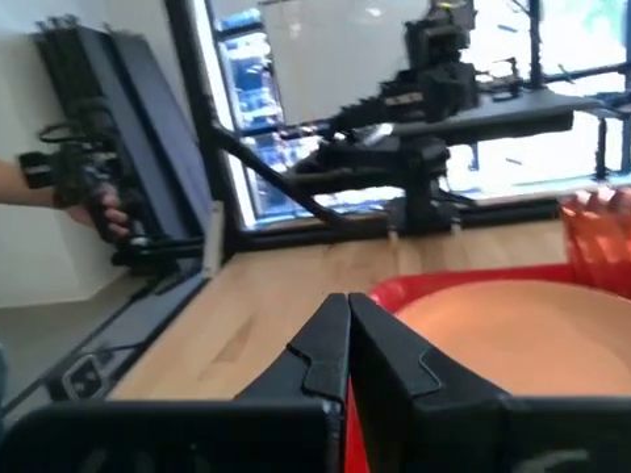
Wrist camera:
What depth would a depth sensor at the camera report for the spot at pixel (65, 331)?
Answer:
2558mm
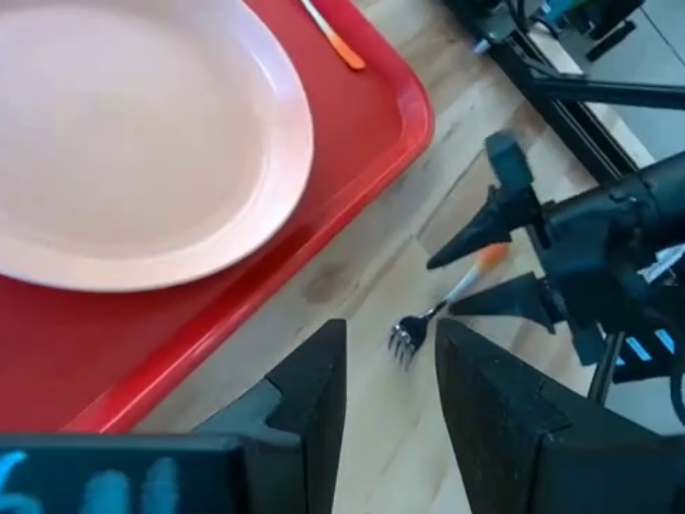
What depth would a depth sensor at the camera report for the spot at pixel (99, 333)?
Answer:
250mm
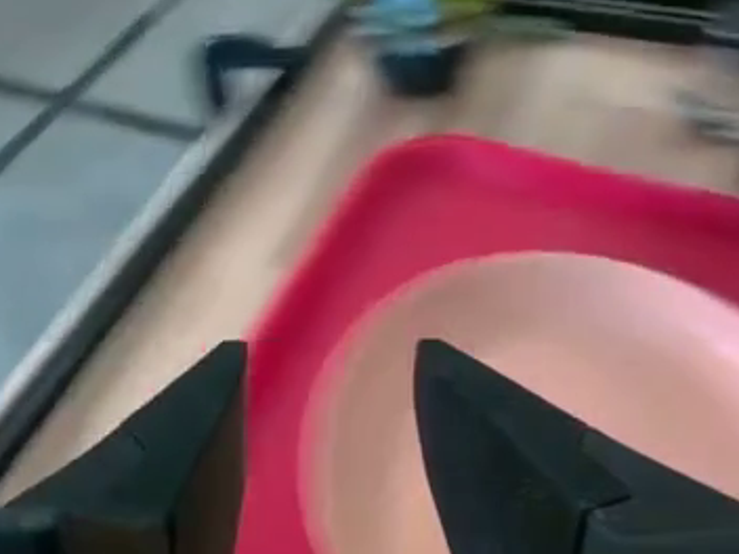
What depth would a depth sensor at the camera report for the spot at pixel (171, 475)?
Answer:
62mm
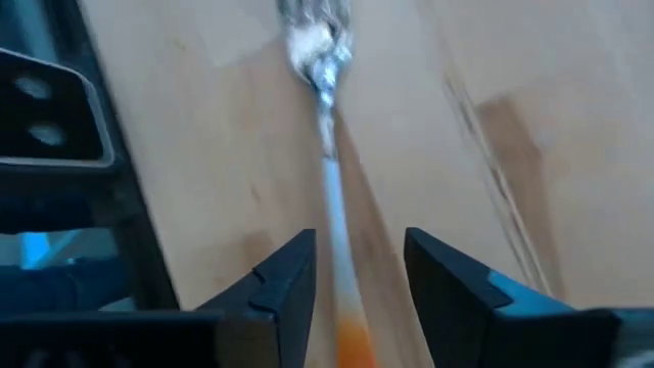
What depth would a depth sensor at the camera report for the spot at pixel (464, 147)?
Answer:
119mm
